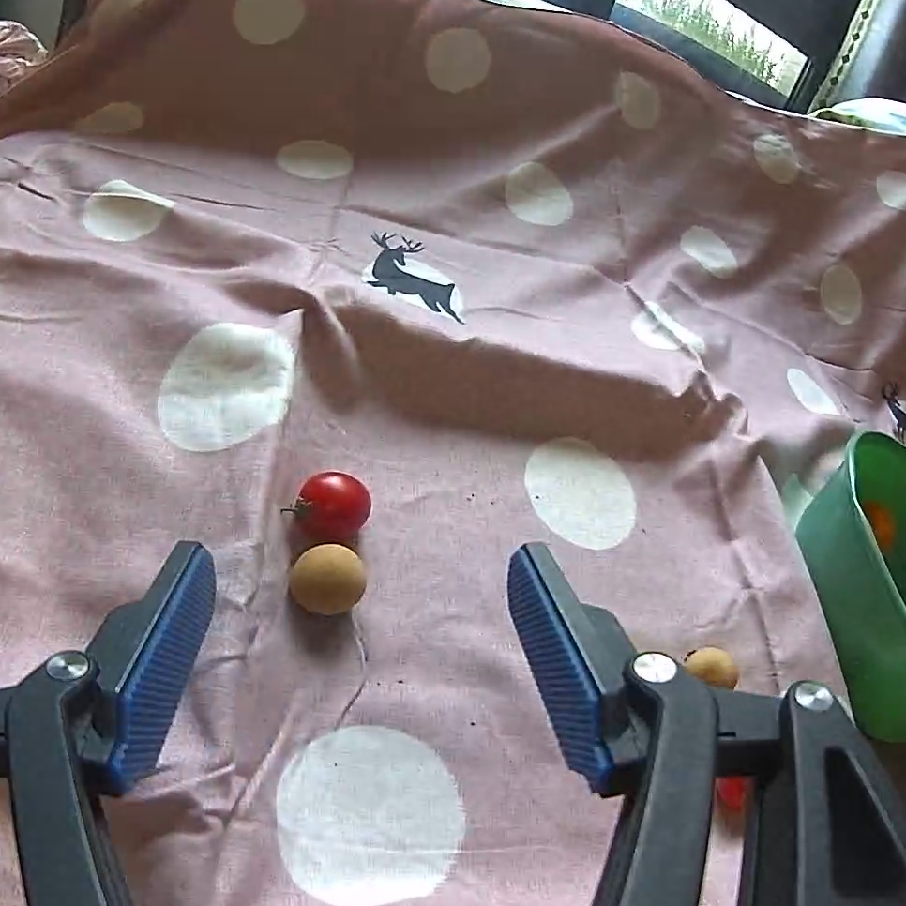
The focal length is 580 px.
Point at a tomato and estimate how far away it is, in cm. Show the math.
Location: (332, 504)
Endpoints: (311, 537), (351, 476)
Apparent span = √((351 − 311)² + (537 − 476)²) = 73 px
Real span ≈ 2.9 cm
Depth = focal length × real span / apparent span = 580 × 2.9 / 73 = 23.0 cm
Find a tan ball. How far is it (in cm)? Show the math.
Location: (327, 580)
Endpoints: (289, 579), (366, 579)
Apparent span = 366 − 289 = 77 px
Real span ≈ 2.8 cm
Depth = focal length × real span / apparent span = 580 × 2.8 / 77 = 21.1 cm
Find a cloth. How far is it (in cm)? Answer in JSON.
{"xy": [311, 207], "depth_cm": 41.1}
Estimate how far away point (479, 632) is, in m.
0.22
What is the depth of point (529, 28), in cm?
47.7
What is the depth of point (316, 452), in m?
0.26
